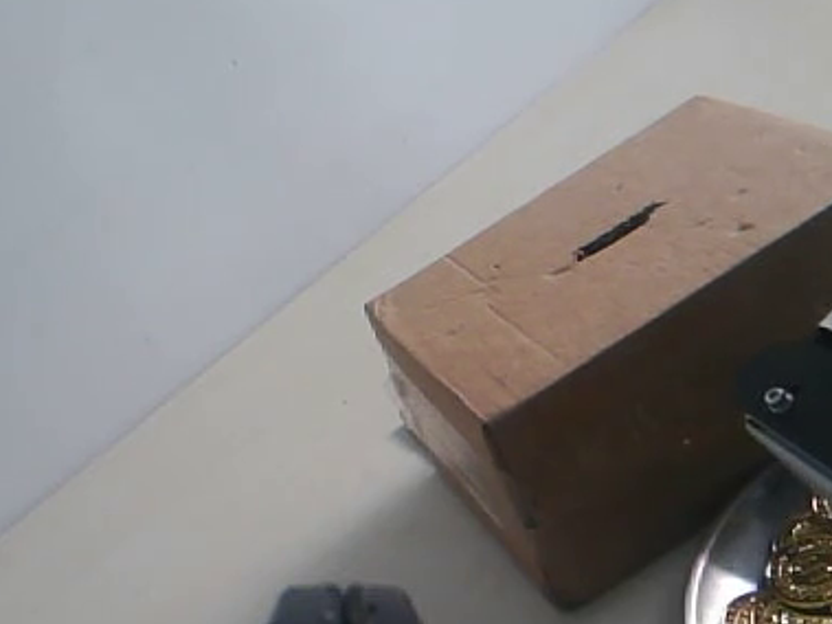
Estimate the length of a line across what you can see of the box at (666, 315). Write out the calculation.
Physical size ≈ 15.5 cm
Edge pixels: (577, 174), (760, 463)
Apparent size = √((760 − 577)² + (463 − 174)²) = 342 px
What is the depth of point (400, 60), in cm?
79.3
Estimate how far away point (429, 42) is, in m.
0.80
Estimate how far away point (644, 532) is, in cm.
43.8
